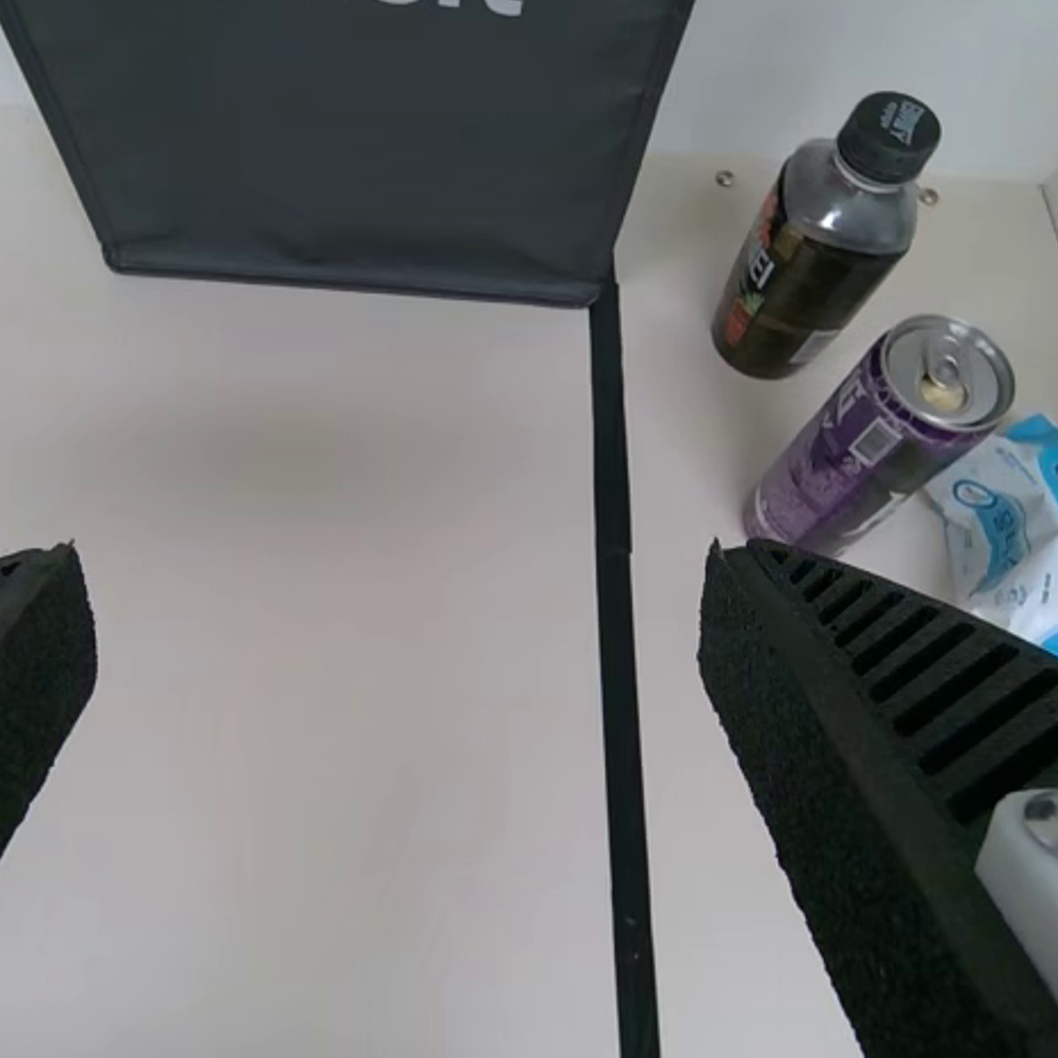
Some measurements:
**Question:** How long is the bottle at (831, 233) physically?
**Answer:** 0.17 m

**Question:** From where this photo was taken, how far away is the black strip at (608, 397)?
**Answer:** 0.52 m

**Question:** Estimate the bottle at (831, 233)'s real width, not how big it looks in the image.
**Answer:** 0.07 m

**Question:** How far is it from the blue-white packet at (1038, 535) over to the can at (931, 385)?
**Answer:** 0.13 m

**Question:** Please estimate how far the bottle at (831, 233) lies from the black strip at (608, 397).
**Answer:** 0.15 m

